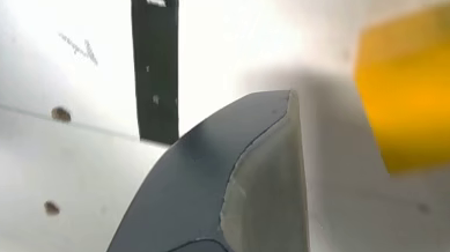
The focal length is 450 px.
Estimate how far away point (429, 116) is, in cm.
13.7
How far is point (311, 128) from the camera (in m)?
0.19
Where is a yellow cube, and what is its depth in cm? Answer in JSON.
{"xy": [427, 78], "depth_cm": 13.1}
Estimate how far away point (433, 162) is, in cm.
14.5
